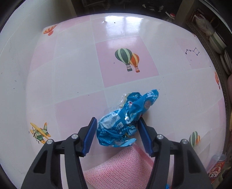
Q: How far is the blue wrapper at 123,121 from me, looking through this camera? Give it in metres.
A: Maybe 0.098 m.
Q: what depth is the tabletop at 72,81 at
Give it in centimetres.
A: About 13.5 cm.
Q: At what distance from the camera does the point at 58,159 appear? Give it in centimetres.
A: It's 5.6 cm away.
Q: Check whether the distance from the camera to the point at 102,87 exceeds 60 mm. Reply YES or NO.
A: YES
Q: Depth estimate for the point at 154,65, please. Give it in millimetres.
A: Close to 138 mm.
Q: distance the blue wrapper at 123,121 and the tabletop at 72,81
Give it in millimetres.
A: 104 mm or so.
